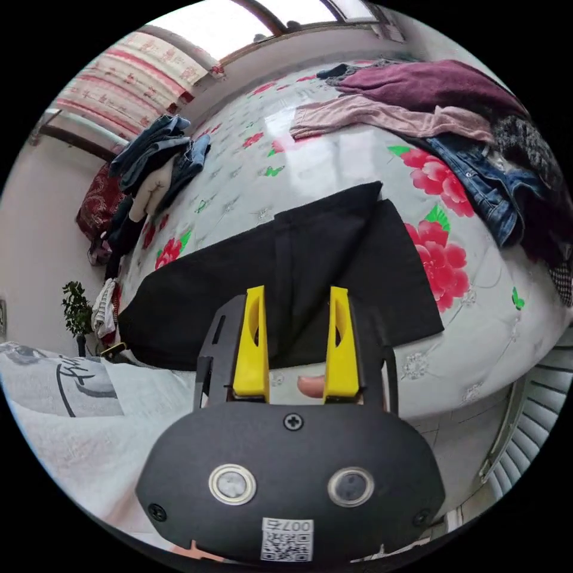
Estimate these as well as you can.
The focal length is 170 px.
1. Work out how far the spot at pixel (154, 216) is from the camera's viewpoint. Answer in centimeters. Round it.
Its depth is about 65cm.
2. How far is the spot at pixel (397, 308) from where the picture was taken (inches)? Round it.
7in.
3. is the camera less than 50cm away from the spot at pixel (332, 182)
Yes
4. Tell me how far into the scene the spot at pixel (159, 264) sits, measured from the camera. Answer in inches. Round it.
18in or so.
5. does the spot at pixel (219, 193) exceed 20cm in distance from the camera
Yes
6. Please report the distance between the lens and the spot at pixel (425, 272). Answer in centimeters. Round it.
Its depth is about 17cm.
